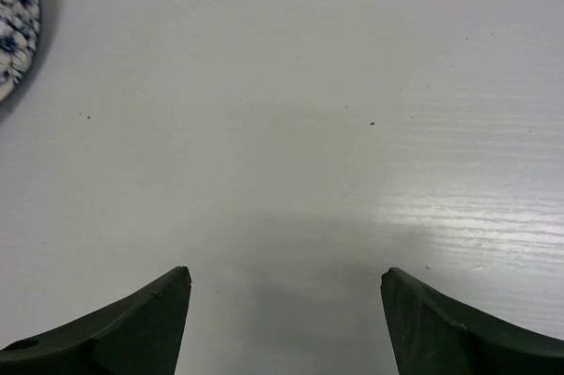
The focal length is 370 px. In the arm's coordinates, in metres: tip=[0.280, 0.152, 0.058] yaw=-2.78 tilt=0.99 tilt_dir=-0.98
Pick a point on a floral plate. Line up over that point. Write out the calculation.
Floral plate: pixel (12, 13)
Where the gripper would land: (326, 270)
Gap right in the image ≈ -0.234 m
Gap up in the image ≈ 0.194 m
Image right, in the arm's axes = (cos(yaw), sin(yaw)) = (cos(-2.78), sin(-2.78)) = (-0.935, -0.354)
Image up, in the arm's axes = (-sin(yaw), cos(yaw)) = (0.354, -0.935)
Move = gap right × image right + gap up × image up = -0.234 × (-0.935, -0.354) + 0.194 × (0.354, -0.935) = (0.287, -0.099) m
Target = tip + move = (0.280, 0.152) + (0.287, -0.099) = (0.567, 0.053) m
Length of the move = √(0.287² + (-0.099)²) = 0.304 m
Already lined up (within 0.02 m)? 0.304 ≥ 0.02, so no
